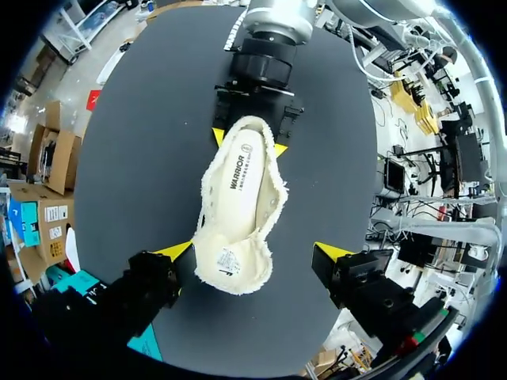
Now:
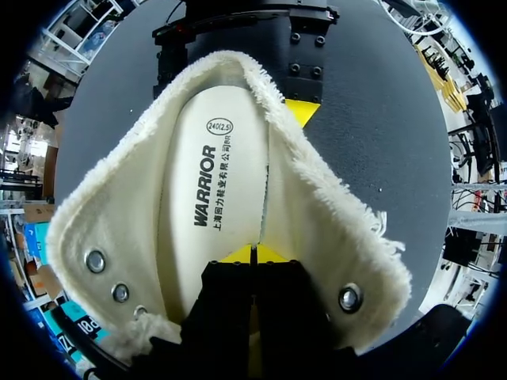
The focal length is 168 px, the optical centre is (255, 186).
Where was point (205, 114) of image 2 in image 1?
[241, 141]
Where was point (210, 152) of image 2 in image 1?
[241, 158]
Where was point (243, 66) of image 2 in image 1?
[263, 127]
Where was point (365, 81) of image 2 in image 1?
[317, 129]
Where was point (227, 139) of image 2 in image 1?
[249, 154]
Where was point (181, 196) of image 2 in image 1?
[228, 177]
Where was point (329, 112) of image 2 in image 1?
[293, 146]
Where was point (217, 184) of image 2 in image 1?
[244, 173]
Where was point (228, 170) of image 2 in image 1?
[249, 168]
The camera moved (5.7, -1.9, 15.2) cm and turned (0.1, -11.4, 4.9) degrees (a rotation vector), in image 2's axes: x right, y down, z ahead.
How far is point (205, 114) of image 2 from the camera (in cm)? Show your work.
Same point in image 1: (241, 141)
Lens distortion: too large to triangulate
Estimated depth ≈ 10.2 cm
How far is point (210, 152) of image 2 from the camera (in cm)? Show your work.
Same point in image 1: (241, 158)
Lens distortion: small
Without the rotation = (241, 158) rotated by (-0.1, 11.4, -4.9) degrees = (272, 158)
Parallax in x = 272 - 210 = 62 px
Pixels from centre = 272 - 255 = 17 px
Depth = (focal length × move right - pixels from centre × move ahead) / parallax = (168 × 5.7 - 17 × 15.2) / 62 = (957.6 - 258.4) / 62 = 699.2 / 62 = 11.3 cm
